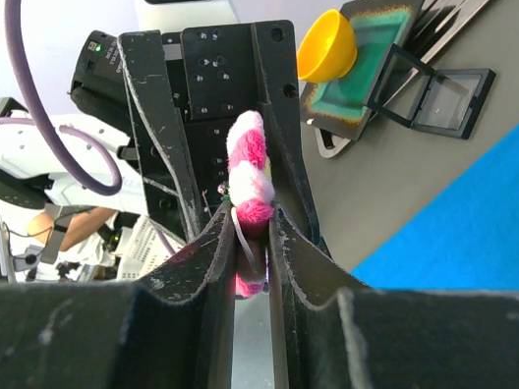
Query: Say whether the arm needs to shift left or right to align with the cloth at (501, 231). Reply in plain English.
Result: To bring the tool in line with the cloth at (501, 231), nudge it right.
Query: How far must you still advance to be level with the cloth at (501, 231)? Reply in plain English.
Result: To be level with the cloth at (501, 231), the gripper must still advance 66 mm.
